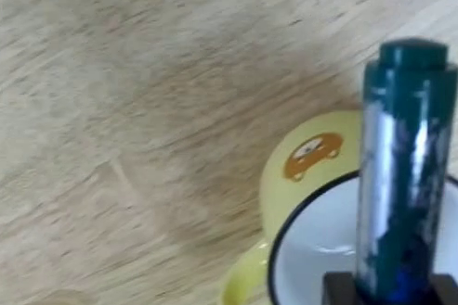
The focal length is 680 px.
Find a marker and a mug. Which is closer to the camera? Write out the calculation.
Marker: at (409, 85), depth ~ 14.0 cm
Mug: at (306, 247), depth ~ 27.4 cm
Comparison: 14.0 < 27.4
Closer: marker
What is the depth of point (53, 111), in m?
0.318
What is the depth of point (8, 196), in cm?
33.6
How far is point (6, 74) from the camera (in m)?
0.307
